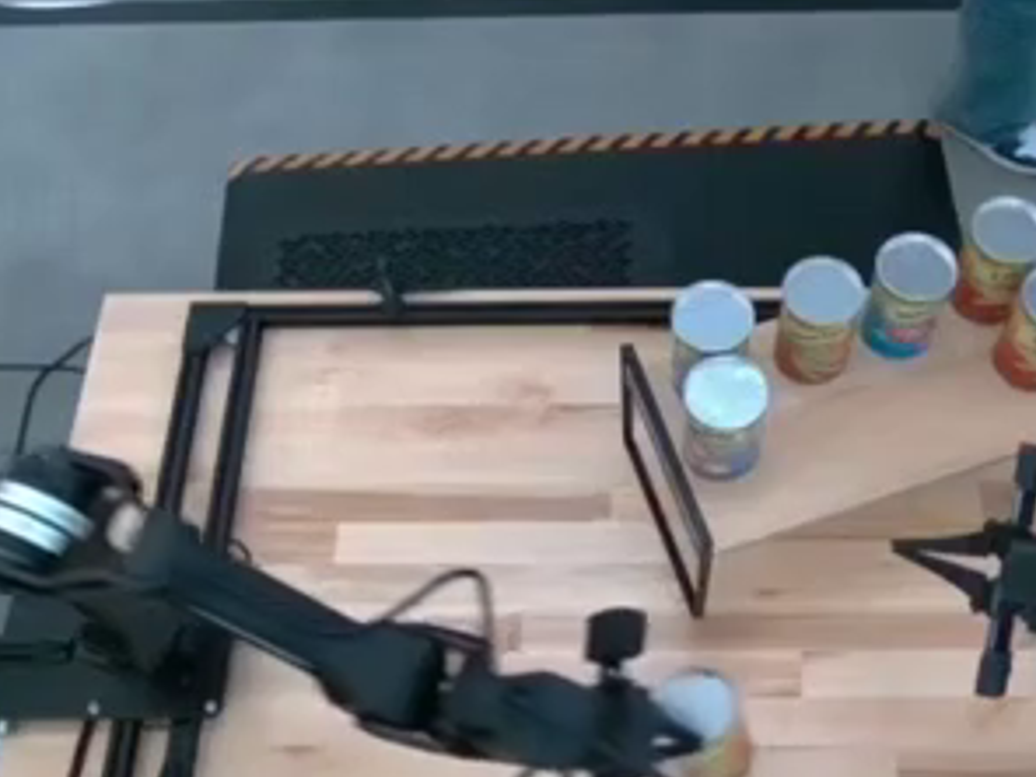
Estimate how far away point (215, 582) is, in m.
0.68
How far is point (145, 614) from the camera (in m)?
0.88
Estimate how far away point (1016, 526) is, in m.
0.79
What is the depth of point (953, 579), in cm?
80.7
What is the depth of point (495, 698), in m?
0.70
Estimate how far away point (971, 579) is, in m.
0.79
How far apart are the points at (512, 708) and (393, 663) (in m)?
0.10
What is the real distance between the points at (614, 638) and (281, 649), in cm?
24.6
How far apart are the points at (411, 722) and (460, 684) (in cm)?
4.2
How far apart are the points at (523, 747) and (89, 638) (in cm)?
40.5
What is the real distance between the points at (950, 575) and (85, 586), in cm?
57.3
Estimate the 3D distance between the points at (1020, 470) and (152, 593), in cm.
57.3
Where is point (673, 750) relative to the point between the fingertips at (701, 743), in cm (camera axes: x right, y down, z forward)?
-2.3, -0.1, -2.4
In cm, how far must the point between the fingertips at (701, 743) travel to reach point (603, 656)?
11.5
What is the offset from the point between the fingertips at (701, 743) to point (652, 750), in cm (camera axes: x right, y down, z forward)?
-3.9, -2.1, -10.7
